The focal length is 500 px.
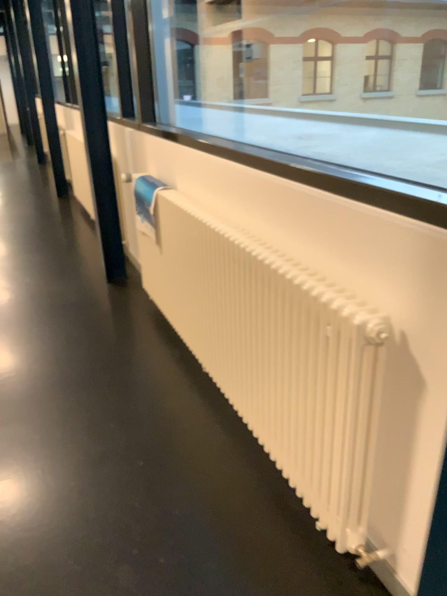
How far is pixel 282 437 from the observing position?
5.59ft

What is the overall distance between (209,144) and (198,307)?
74 cm

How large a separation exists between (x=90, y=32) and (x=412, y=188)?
2.71 metres

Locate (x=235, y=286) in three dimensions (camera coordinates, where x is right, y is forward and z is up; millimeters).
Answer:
(47, 1860, 19)

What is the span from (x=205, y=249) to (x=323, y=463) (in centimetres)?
101

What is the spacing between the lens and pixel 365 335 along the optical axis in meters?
1.15

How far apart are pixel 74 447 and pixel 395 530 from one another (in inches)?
49.4

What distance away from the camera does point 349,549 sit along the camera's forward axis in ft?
4.56

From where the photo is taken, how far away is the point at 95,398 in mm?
2344

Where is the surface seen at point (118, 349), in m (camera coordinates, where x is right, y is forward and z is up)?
(-0.57, 2.76, -0.32)

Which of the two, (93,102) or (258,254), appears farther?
(93,102)

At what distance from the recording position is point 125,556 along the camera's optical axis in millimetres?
1559

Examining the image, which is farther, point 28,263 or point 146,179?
point 28,263

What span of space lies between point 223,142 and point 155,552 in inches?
64.3

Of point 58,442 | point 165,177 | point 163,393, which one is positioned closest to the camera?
point 58,442

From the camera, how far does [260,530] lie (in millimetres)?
1630

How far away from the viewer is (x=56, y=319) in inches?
124

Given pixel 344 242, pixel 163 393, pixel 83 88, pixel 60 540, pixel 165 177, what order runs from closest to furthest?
pixel 344 242 → pixel 60 540 → pixel 163 393 → pixel 165 177 → pixel 83 88

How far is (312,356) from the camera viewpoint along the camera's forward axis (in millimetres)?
1405

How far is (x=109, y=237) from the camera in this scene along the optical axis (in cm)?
366

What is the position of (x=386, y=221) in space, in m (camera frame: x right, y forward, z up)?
(0.38, 1.17, 0.16)

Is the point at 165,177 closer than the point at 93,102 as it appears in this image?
Yes

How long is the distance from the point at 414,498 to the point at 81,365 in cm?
190
